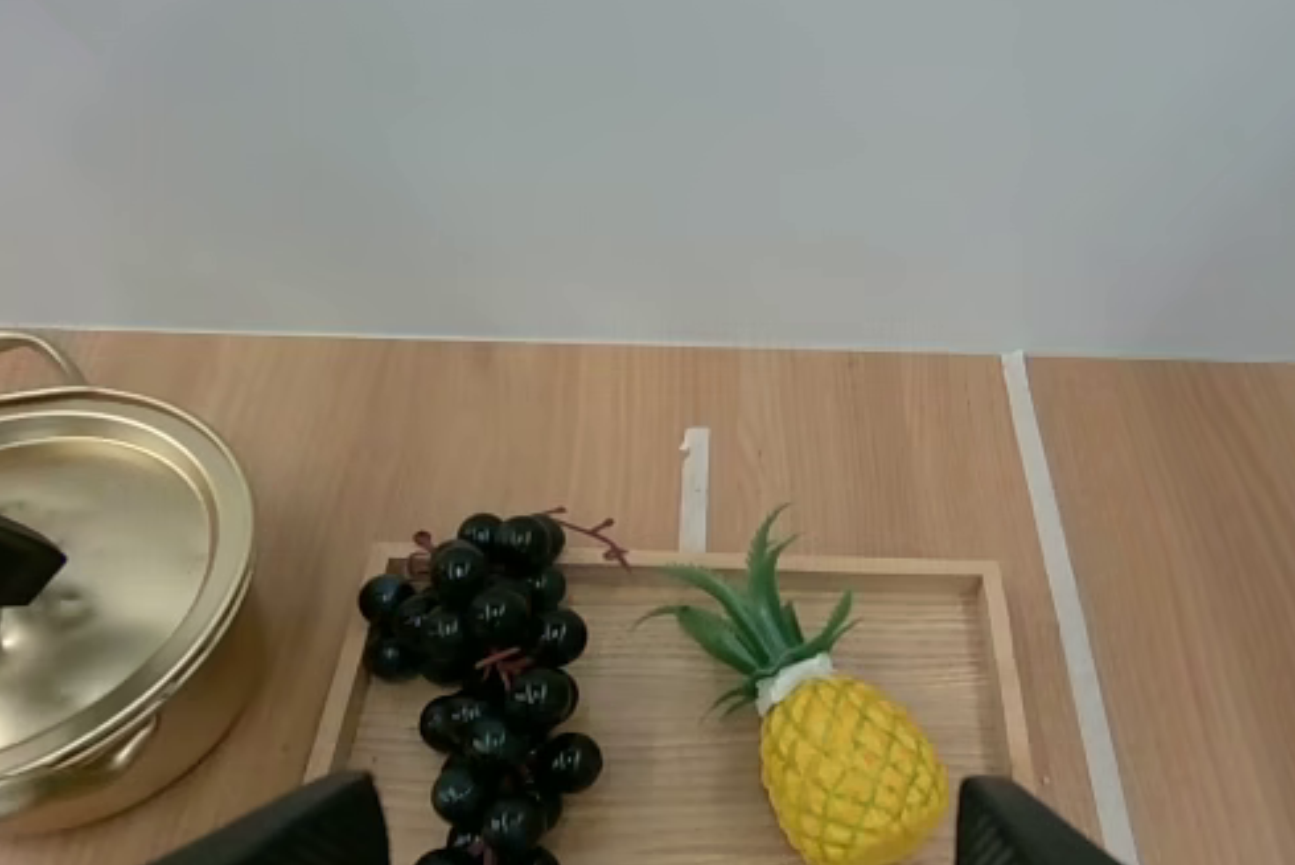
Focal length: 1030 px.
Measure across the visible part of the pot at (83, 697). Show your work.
True size ≈ 16.2 cm
Opposite edges: (97, 390), (97, 818)
Size in the image = 818 - 390 = 428 px
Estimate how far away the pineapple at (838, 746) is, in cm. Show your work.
True size ≈ 10.9 cm
Opposite edges: (738, 590), (908, 855)
Size in the image = sqrt((908 - 738)^2 + (855 - 590)^2) = 315 px
Depth = focal length * true size / size in the image = 1030 * 10.9 / 315 = 35.6 cm
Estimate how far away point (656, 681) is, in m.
0.41
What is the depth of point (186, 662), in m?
0.33
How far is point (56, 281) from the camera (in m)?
0.50
